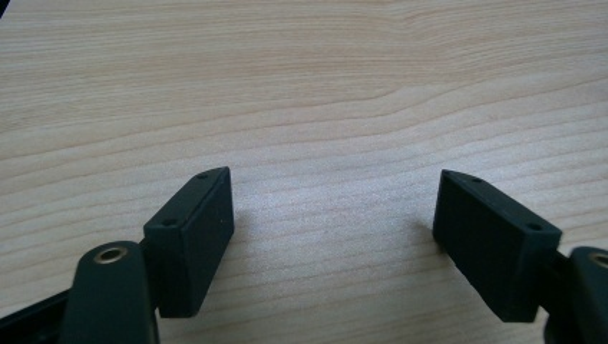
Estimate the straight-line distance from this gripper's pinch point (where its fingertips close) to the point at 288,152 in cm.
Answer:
2.4

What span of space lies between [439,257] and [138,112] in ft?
0.43

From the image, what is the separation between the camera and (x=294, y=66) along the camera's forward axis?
14.6cm

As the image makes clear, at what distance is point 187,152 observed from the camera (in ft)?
0.40

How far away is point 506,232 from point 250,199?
7.9cm

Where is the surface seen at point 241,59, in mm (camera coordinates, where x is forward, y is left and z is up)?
(148, 30, 54)

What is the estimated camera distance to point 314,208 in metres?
0.11

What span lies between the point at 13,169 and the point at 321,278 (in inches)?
4.87

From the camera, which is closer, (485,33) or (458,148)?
(458,148)

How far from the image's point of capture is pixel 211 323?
0.308 feet

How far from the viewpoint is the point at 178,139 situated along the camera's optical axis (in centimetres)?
12.6

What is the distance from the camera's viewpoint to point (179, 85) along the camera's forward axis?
0.14 metres

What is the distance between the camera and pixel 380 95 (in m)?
0.14

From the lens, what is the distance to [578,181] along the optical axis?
11.7 centimetres

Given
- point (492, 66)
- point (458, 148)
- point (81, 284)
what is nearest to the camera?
point (81, 284)

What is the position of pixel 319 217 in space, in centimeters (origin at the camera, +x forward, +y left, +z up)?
(11.0, -0.5, -1.6)

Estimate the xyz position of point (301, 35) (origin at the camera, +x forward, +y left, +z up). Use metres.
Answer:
(0.156, 0.001, 0.069)

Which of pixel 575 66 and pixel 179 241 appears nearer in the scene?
pixel 179 241

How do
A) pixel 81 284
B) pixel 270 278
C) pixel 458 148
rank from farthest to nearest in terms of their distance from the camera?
pixel 458 148 → pixel 270 278 → pixel 81 284

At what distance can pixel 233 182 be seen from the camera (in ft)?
0.39

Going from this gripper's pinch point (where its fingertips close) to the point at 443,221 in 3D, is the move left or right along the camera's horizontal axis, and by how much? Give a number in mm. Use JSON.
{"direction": "right", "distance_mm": 30}

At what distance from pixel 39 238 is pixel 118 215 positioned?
0.03 meters

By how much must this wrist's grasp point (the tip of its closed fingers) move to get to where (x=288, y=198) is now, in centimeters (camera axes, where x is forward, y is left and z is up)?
(0.0, 1.5, -0.2)

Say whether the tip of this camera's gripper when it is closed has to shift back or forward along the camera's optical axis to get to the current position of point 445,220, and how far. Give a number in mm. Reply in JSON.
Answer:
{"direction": "back", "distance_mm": 26}

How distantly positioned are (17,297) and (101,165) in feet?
0.16

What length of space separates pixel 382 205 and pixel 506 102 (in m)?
0.08

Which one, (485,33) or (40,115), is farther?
(485,33)
